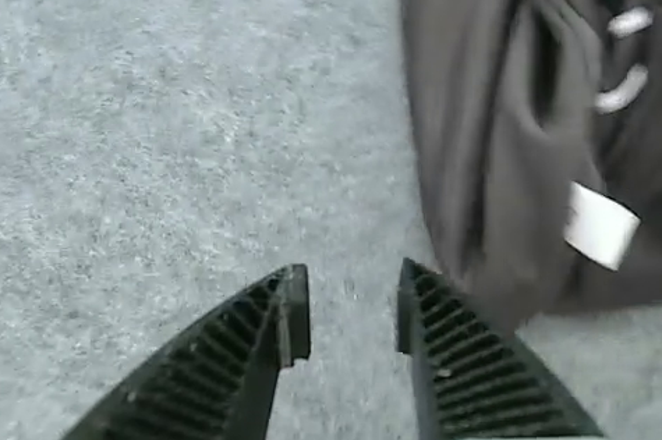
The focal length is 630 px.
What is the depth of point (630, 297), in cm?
20.5
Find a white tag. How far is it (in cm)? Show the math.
Position in the image: (601, 229)
Edge pixels: (570, 214), (629, 244)
Apparent span = √((629 − 570)² + (244 − 214)²) = 66 px
Real span ≈ 2.1 cm
Depth = focal length × real span ÷ apparent span = 630 × 2.1 ÷ 66 = 20.0 cm
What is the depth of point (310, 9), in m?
0.204
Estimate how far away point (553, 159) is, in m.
0.191
